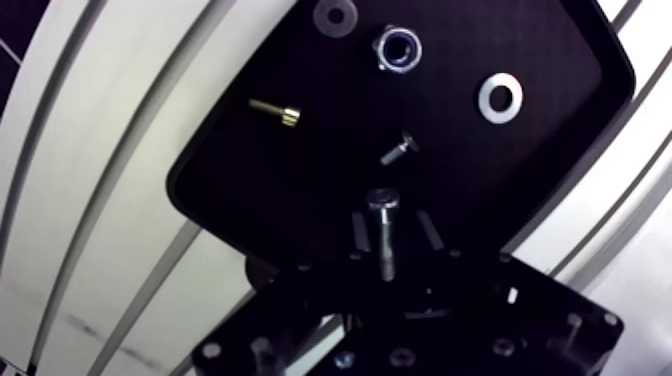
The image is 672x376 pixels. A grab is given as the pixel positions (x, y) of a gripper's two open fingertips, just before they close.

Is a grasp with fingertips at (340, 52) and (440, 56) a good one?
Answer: Yes

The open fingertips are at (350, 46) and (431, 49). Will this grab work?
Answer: Yes

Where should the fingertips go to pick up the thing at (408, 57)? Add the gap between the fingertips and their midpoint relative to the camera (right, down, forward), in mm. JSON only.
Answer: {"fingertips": [[376, 95], [406, 2]], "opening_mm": 42, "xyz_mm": [29, -59, 148]}

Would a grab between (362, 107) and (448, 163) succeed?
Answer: Yes

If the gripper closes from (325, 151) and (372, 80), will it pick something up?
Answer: No

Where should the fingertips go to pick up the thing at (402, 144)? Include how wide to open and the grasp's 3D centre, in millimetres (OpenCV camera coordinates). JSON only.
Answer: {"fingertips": [[370, 179], [419, 114]], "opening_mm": 37, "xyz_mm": [32, -20, 168]}

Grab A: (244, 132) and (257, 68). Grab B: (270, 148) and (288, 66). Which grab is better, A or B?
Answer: B

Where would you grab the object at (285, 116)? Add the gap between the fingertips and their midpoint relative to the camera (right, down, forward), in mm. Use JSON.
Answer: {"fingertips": [[267, 139], [280, 74]], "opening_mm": 29, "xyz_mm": [-20, -35, 157]}

